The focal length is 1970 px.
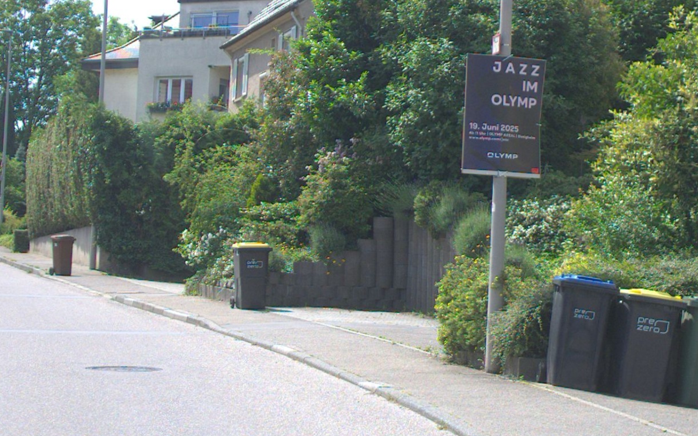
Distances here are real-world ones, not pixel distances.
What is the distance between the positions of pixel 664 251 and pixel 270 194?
16219mm

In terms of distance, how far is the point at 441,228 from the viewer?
32.3 meters

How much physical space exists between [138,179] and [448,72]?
59.2ft

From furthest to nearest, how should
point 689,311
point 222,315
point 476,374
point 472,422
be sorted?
point 222,315, point 476,374, point 689,311, point 472,422

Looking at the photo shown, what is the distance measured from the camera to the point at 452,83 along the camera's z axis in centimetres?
3230

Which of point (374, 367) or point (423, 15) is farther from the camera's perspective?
point (423, 15)

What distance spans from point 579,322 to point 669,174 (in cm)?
322

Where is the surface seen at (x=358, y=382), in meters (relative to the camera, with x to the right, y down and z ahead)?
(0.09, 1.66, 20.07)

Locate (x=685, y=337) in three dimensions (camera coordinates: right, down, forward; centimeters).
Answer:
(319, 113, 1875)

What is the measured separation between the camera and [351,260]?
110 ft

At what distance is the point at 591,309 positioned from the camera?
1874 cm

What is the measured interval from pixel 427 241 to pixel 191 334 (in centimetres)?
707

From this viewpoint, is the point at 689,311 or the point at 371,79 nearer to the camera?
the point at 689,311

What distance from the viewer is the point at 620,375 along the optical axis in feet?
63.4

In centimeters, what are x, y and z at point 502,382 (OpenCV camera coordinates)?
(153, 162, 1961)

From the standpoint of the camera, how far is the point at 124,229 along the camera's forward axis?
49024 millimetres

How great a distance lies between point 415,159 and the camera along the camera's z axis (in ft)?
110

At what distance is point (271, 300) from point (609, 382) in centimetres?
1383

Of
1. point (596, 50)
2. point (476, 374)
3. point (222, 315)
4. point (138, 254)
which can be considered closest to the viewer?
point (476, 374)

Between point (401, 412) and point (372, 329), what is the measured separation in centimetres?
1089

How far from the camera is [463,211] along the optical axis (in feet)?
104

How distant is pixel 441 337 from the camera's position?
1039 inches

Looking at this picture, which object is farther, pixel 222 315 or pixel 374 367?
pixel 222 315
